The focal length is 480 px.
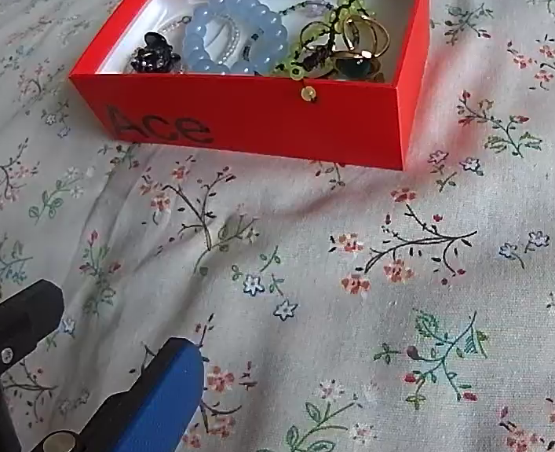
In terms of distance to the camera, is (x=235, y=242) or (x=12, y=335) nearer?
(x=12, y=335)

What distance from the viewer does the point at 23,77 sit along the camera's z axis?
14.22 inches

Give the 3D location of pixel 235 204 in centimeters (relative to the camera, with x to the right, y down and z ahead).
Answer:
(-2.1, -1.0, 23.2)

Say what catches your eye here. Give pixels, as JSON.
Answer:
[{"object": "light blue bead bracelet", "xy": [235, 42]}]

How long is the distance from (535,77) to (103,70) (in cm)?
24.0

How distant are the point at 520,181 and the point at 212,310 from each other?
14.8 centimetres

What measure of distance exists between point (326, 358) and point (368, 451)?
1.60 inches

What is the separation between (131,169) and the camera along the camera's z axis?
0.884 ft

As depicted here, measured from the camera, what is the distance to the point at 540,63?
22.8 cm

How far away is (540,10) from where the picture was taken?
24.1 centimetres

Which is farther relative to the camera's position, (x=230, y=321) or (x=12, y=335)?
(x=230, y=321)

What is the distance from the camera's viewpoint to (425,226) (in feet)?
0.650

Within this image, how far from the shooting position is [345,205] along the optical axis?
210 millimetres

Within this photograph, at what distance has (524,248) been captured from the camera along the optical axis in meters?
0.183

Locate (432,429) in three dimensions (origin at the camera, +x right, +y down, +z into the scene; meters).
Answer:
(0.054, 0.076, 0.161)

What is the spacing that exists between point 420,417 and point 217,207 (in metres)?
0.133

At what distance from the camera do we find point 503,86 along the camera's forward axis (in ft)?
0.744

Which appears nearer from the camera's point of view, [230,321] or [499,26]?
[230,321]
